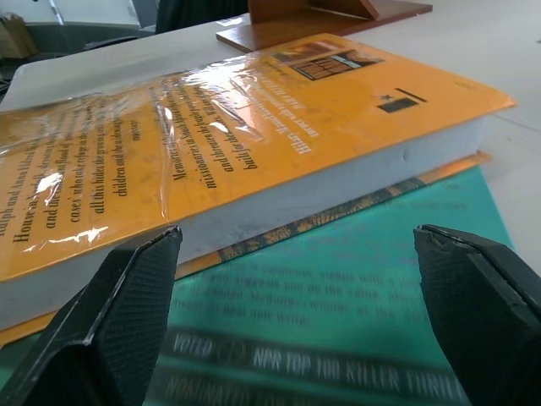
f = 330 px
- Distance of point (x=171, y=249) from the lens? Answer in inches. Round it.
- 4 inches.
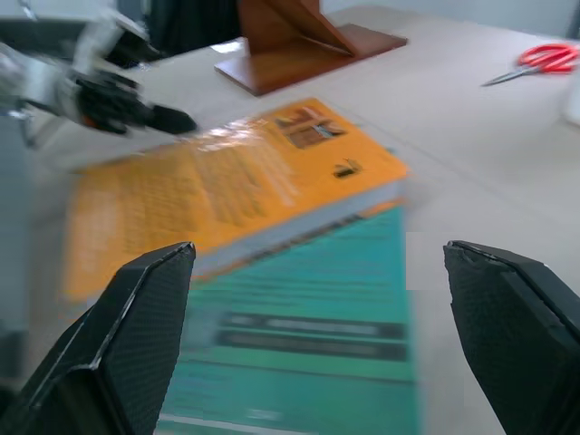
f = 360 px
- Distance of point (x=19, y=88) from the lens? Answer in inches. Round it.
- 14 inches.
